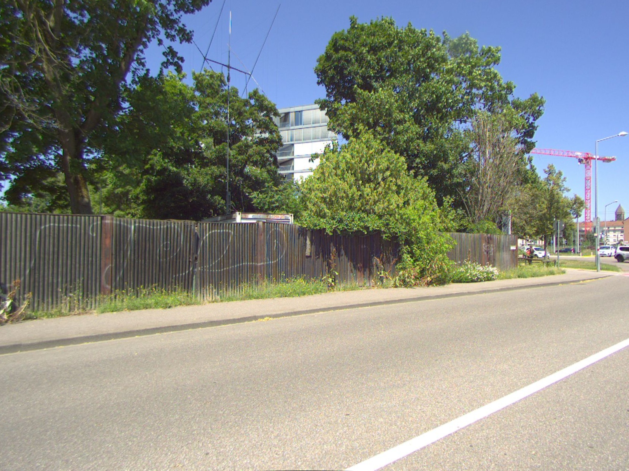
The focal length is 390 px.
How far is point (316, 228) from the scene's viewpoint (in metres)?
12.3

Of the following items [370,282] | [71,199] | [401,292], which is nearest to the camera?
[401,292]

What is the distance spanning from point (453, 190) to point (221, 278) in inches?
623

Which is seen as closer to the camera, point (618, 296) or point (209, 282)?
point (209, 282)

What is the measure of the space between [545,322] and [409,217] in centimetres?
740

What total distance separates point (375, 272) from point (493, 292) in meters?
3.87

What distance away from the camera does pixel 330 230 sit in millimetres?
12696

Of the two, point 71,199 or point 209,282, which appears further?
point 71,199

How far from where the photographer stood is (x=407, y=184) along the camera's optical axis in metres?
19.7

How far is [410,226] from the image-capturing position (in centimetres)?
1530

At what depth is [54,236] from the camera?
26.6 ft

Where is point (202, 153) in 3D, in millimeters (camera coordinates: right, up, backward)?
(-7983, 5597, -27387)

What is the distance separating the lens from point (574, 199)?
112 ft

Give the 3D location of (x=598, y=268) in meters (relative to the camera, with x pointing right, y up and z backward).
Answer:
(17.85, -1.99, -24.68)

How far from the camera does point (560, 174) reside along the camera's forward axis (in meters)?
35.8

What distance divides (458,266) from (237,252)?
31.0ft

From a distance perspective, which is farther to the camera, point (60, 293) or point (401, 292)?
point (401, 292)

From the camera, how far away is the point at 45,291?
7946 millimetres

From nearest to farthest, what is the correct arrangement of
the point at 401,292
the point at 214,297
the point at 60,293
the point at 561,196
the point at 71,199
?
1. the point at 60,293
2. the point at 214,297
3. the point at 401,292
4. the point at 71,199
5. the point at 561,196

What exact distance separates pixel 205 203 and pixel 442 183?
1579 centimetres

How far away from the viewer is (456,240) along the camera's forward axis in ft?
56.7

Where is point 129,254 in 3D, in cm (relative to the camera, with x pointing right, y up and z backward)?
(-430, -41, -890)

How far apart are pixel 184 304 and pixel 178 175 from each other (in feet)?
61.9
